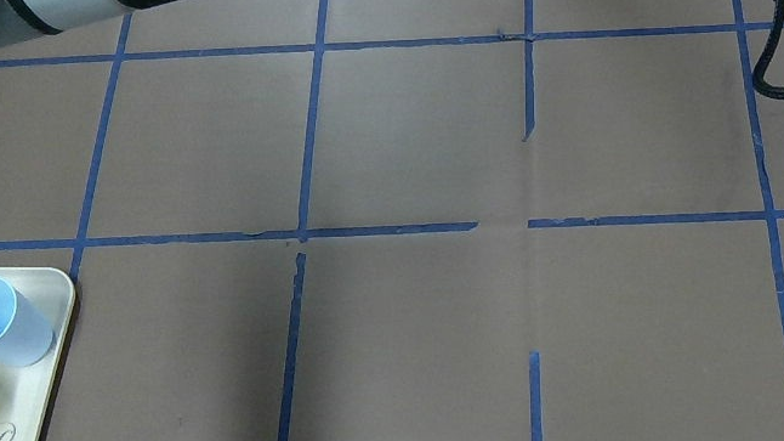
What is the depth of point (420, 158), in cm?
92.3
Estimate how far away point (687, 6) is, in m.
0.986
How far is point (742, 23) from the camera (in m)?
0.978
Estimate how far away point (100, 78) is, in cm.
99.1
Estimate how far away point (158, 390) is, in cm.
83.1
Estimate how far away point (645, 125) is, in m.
0.929
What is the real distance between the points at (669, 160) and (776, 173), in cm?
11.3
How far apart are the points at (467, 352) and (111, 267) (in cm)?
39.0
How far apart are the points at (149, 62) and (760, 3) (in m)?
0.717
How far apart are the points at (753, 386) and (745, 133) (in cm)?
27.8
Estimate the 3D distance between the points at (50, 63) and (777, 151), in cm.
84.1
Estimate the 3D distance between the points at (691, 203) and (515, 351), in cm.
24.2
